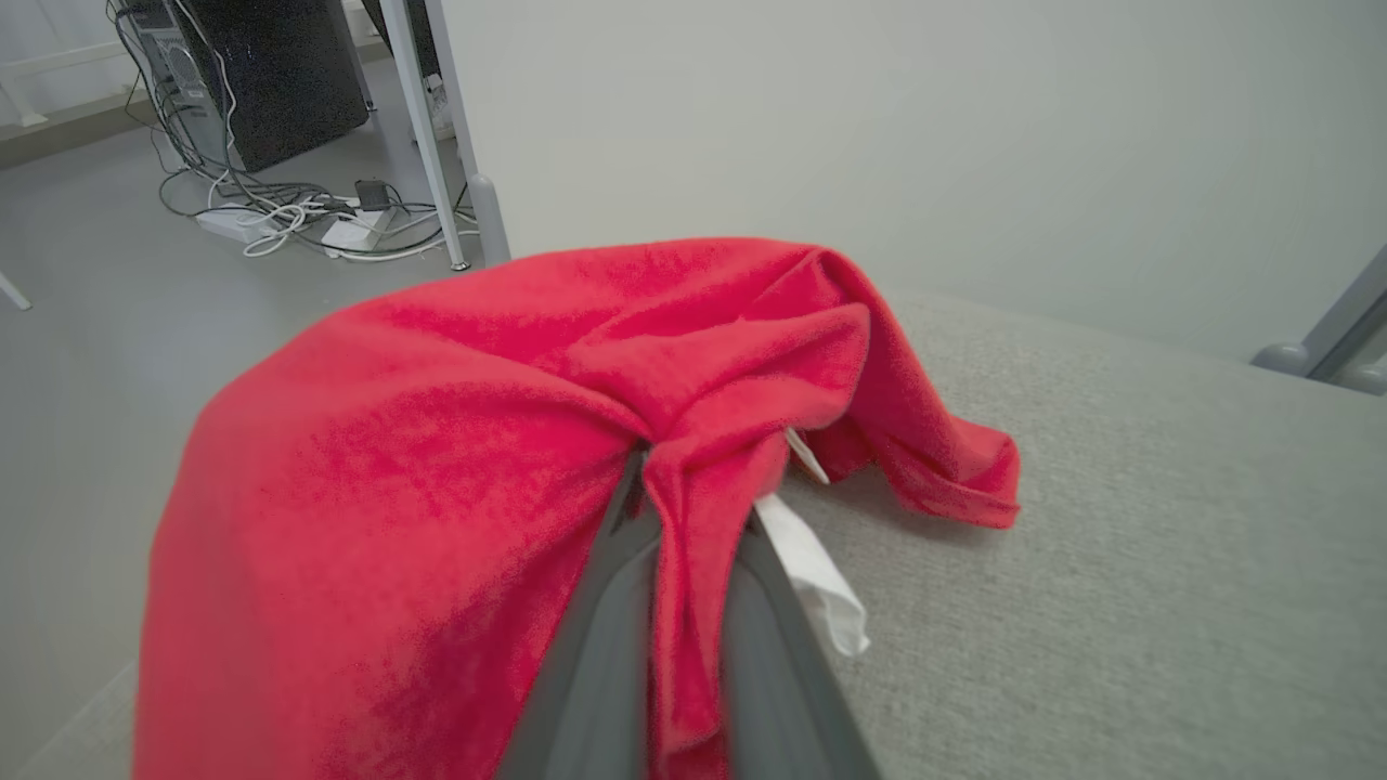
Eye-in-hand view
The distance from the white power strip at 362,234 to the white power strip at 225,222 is 36.0 cm.
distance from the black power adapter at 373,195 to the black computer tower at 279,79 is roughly 66.8 cm
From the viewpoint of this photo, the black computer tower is 143.2 cm away.
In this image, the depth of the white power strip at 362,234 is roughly 115.0 cm.
